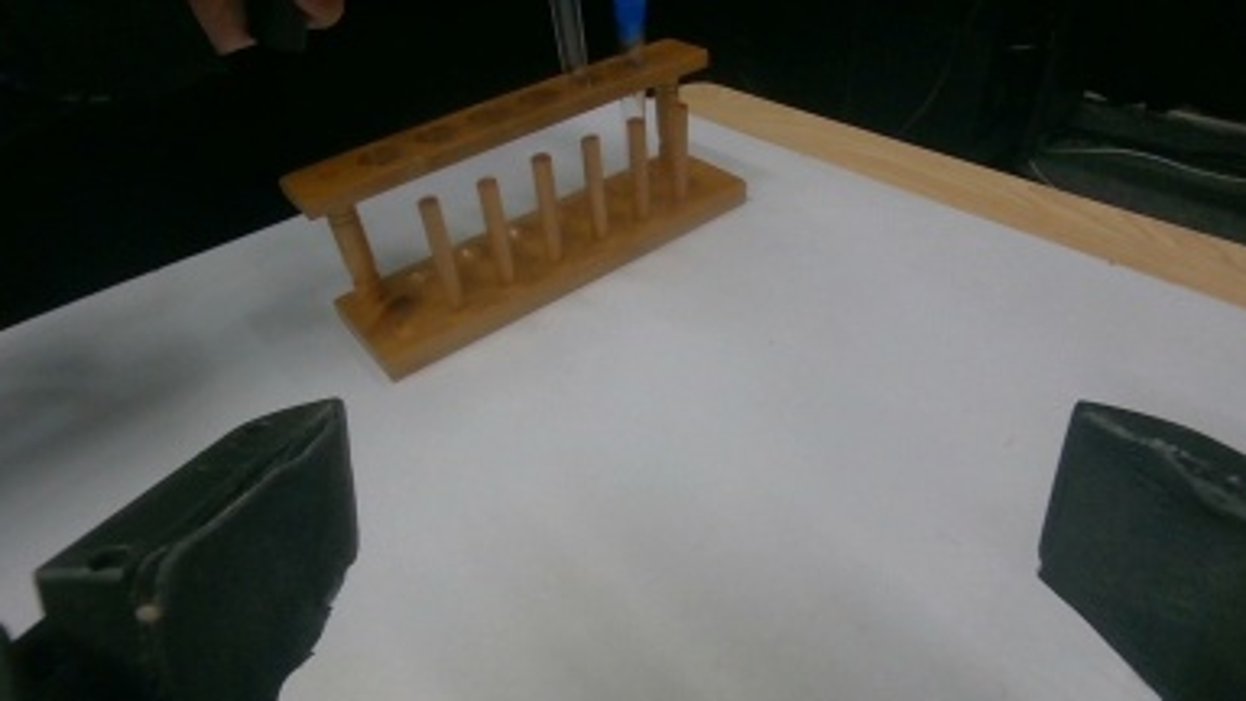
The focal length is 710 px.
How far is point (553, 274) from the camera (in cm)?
37.2
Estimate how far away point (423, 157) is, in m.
0.329
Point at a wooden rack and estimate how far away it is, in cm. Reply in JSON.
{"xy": [416, 313], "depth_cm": 35.5}
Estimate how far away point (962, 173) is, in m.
0.483
